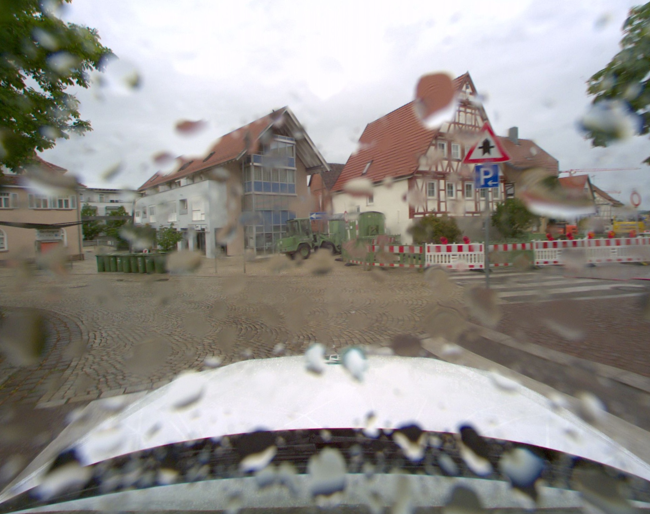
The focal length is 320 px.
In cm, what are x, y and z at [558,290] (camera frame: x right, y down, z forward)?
(566, 79, 769)

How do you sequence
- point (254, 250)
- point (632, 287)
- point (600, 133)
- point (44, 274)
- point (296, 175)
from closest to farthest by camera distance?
point (600, 133) → point (632, 287) → point (44, 274) → point (254, 250) → point (296, 175)

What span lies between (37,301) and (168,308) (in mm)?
5558

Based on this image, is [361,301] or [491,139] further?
[361,301]

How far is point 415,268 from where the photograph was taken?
487 inches

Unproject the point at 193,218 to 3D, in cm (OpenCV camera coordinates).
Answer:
(-1372, -405, 3360)

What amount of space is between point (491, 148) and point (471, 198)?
18870 mm

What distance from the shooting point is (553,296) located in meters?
7.11

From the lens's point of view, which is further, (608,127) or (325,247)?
(325,247)

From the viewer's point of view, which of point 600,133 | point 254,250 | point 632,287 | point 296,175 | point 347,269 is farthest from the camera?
point 296,175

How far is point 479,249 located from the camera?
1175cm

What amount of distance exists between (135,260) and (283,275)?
9.60 metres

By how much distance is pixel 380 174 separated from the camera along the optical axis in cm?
2386

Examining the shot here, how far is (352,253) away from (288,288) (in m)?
5.43

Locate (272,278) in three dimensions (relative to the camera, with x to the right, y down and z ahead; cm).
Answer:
(-202, 79, 1261)

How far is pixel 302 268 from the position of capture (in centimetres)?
1496

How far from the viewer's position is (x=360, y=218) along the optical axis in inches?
800

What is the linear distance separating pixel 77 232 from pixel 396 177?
31547 millimetres

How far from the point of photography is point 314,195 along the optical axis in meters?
51.4

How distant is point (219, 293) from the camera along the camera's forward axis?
9.93 metres

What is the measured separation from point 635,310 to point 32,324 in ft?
37.5

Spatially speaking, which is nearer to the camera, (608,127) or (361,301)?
(608,127)

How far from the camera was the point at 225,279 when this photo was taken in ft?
44.4
